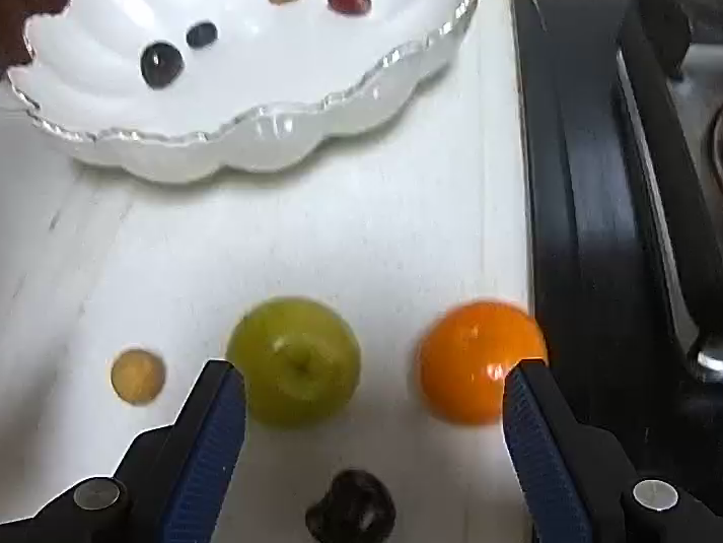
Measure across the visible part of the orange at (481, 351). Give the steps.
True size ≈ 4.8 cm
Edge pixels: (431, 414), (519, 305)
Size in the image = √((519 − 431)² + (414 − 305)²) = 140 px
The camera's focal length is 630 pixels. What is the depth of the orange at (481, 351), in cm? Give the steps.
Distance from the camera = focal length × true size ÷ size in the image = 630 × 4.8 ÷ 140 = 21.6 cm
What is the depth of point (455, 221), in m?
0.28
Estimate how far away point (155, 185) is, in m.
0.33
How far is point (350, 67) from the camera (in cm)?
36.5
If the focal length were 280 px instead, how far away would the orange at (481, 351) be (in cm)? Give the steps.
Distance from the camera = focal length × true size ÷ size in the image = 280 × 4.8 ÷ 140 = 9.6 cm
